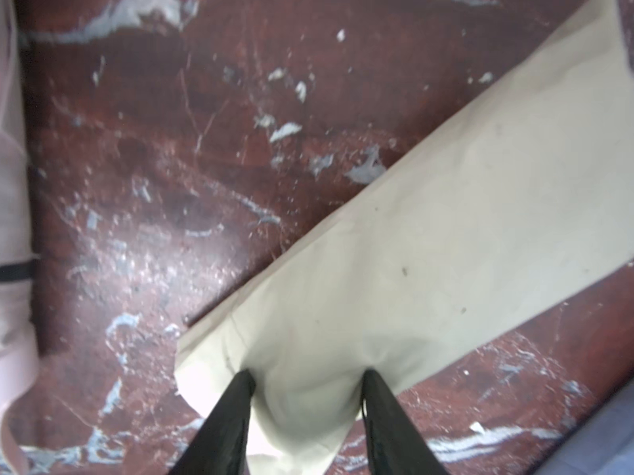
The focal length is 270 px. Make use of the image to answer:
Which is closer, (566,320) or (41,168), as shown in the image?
(41,168)

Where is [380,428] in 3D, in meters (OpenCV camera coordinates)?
(0.017, 0.049, 0.075)

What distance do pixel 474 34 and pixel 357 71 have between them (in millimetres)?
44

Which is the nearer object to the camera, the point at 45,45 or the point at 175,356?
the point at 45,45

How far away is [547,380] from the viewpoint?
152 mm

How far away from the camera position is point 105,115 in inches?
3.60

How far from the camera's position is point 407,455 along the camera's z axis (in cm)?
6.2

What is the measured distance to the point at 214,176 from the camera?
10.2 cm

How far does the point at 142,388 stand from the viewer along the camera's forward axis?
0.414ft

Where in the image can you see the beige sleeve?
(467,206)

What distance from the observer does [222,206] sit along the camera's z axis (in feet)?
0.35

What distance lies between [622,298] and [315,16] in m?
0.19

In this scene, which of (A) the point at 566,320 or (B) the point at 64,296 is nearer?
(B) the point at 64,296

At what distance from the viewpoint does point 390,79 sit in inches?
3.89

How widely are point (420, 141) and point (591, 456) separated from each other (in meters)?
0.18

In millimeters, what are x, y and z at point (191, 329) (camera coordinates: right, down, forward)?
(-56, 38, 118)

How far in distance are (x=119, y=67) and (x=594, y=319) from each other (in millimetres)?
235

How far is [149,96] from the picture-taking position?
9.1 cm
